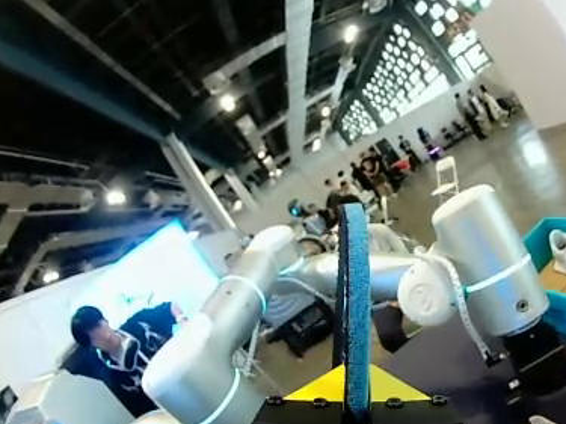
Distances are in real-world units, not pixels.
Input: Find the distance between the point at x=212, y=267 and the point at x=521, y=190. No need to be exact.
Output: About 12 ft
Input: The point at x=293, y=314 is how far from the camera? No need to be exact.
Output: About 11 ft
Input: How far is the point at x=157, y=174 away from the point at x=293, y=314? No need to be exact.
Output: About 17 ft
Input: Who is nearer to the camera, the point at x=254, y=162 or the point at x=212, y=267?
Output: The point at x=212, y=267
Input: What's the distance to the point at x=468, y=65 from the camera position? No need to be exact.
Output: About 20 ft
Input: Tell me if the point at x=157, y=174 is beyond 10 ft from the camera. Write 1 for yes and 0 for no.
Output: 1
